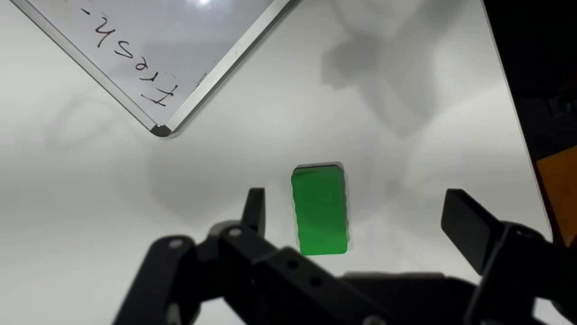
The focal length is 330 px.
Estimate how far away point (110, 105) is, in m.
0.372
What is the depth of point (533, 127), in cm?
35.7
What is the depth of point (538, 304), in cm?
39.3
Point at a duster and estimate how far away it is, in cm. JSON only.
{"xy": [320, 210], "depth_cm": 37.1}
